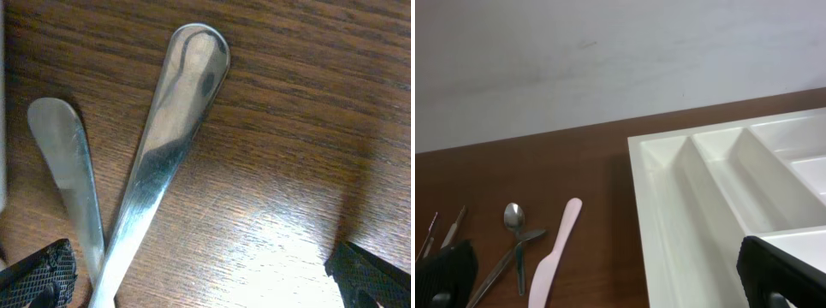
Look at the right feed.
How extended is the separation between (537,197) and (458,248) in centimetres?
34.5

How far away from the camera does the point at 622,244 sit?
1.049 ft

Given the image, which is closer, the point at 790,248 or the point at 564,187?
the point at 790,248

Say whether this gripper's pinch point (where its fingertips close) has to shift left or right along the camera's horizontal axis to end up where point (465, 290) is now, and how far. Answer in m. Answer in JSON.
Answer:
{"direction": "left", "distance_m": 0.045}

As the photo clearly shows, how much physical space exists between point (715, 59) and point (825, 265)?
1.443 ft

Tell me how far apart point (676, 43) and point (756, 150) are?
0.940 ft

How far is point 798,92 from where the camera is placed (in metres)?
0.61

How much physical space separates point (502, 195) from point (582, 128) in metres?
0.24

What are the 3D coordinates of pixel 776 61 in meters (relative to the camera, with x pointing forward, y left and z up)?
(0.585, -0.322, 0.191)

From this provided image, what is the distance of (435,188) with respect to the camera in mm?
483

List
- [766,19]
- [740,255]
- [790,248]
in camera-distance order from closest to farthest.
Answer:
[740,255] < [790,248] < [766,19]

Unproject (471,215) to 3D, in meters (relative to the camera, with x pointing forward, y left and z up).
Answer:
(0.402, 0.222, -0.091)

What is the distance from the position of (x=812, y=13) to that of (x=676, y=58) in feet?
0.88

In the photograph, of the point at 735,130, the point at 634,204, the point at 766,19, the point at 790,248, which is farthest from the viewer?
the point at 766,19

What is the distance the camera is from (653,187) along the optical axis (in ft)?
1.33

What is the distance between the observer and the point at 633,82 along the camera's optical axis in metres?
0.59

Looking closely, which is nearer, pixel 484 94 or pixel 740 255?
pixel 740 255

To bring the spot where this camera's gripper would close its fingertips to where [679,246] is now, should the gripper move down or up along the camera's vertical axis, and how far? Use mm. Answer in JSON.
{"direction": "down", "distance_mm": 69}

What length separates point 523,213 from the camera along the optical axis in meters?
0.38

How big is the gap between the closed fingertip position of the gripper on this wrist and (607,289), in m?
0.20

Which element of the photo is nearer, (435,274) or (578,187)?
(435,274)

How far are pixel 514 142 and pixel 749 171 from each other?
466 millimetres

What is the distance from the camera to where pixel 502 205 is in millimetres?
413

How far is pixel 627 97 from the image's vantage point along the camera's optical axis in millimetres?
601

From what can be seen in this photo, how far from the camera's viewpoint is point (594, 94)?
23.30 inches

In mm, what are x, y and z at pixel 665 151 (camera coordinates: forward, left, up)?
(430, -68, 3)

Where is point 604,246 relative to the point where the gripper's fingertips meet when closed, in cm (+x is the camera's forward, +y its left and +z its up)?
(22.6, 1.5, -7.3)
